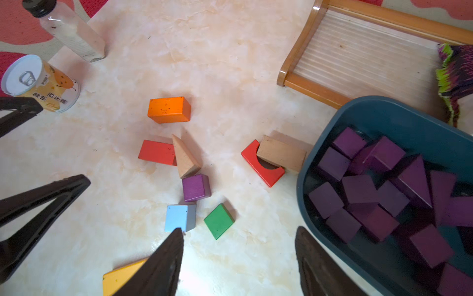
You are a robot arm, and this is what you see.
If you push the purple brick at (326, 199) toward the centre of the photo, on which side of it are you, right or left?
right
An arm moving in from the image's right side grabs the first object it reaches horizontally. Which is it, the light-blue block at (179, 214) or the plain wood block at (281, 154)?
the plain wood block
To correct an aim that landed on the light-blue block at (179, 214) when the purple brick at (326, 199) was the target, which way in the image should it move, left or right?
right
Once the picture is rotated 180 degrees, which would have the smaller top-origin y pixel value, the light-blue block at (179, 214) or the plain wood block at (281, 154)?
the light-blue block
